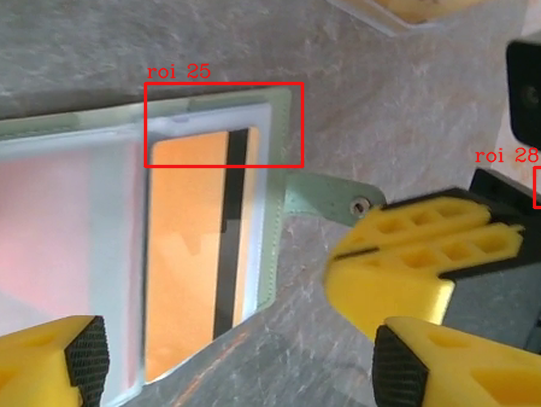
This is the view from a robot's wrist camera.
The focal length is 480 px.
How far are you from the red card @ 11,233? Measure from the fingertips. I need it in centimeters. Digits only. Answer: 6.8
